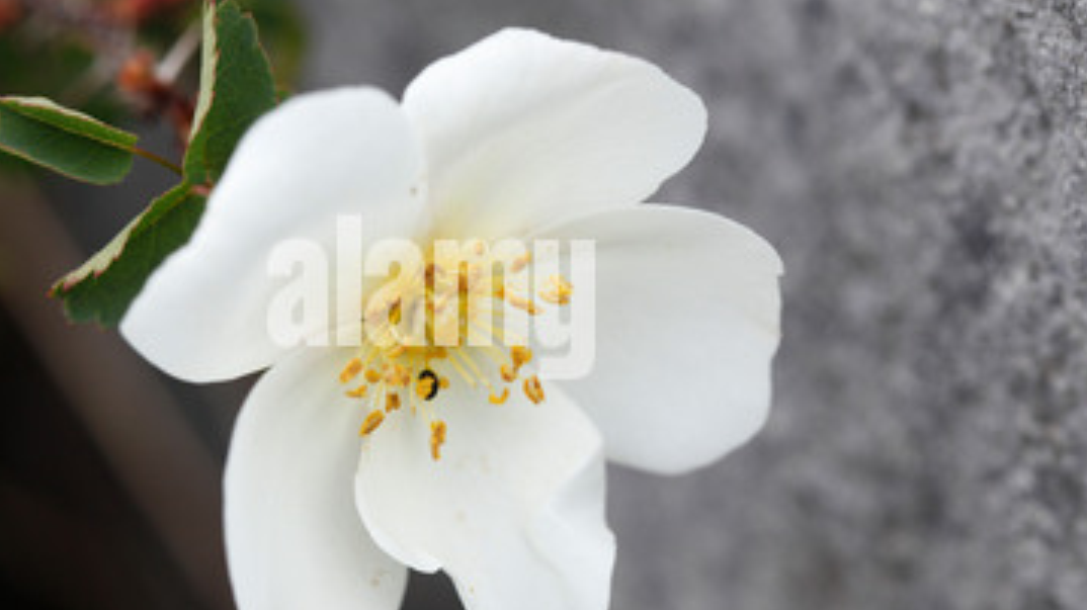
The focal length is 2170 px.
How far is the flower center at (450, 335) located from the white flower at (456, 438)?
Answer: 8 millimetres.
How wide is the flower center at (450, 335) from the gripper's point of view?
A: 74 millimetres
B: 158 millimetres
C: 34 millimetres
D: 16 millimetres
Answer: D: 16 millimetres
